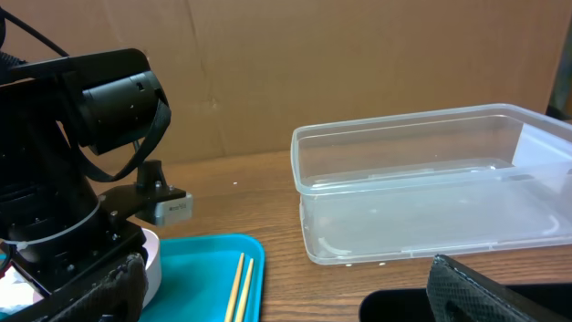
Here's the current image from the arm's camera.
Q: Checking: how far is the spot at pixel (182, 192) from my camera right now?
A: The camera is 11.3 inches from the spot at pixel (182, 192).
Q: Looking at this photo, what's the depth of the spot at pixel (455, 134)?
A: Its depth is about 17.6 inches.
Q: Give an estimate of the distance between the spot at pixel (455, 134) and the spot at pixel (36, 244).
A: That's roughly 19.8 inches.
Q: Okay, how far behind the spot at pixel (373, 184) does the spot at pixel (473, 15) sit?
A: 9.0 inches farther.
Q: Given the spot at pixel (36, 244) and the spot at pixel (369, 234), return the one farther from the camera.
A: The spot at pixel (369, 234) lies farther out.
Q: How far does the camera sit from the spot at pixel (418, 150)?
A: Depth: 18.1 inches.
